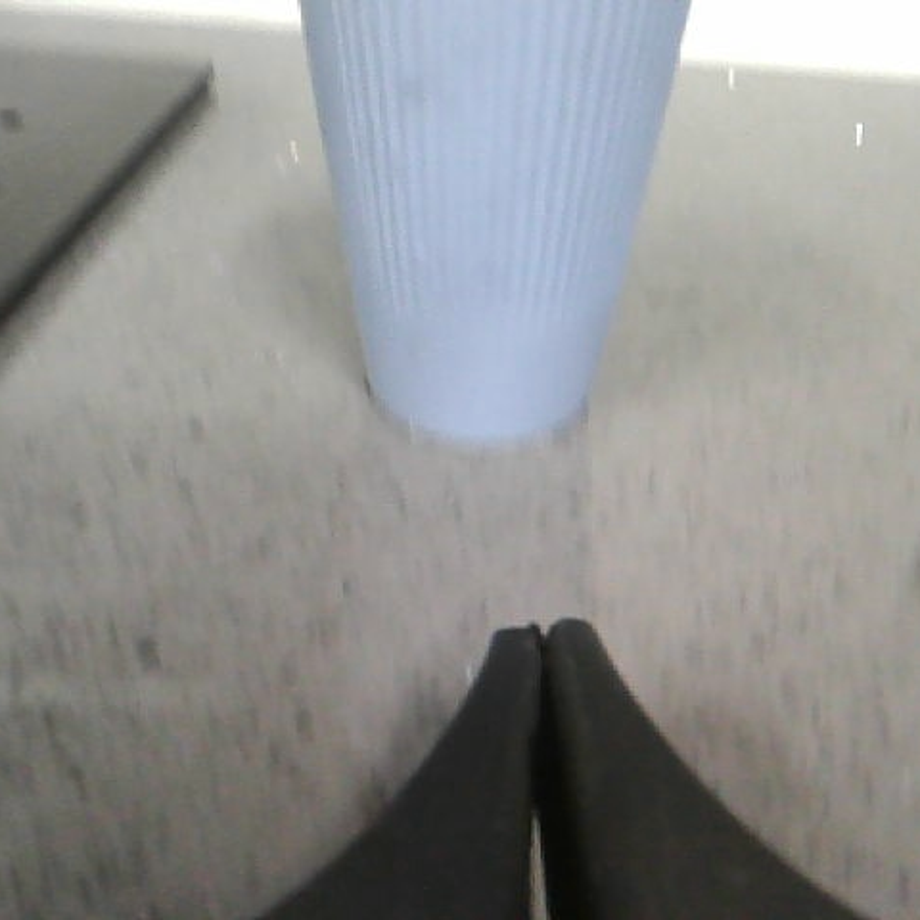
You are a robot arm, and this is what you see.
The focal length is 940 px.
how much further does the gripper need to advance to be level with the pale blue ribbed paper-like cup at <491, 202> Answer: Along the tool axis, the pale blue ribbed paper-like cup at <491, 202> sits beyond the tool tip by 8.4 cm.
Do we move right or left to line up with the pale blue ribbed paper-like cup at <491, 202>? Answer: In the photo, the pale blue ribbed paper-like cup at <491, 202> is found to the left of the gripper.
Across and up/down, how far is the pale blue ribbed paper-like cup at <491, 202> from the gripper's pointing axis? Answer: The in-plane displacement from the gripper axis to the pale blue ribbed paper-like cup at <491, 202> amounts to 1.1 cm to the left and 5.1 cm up.
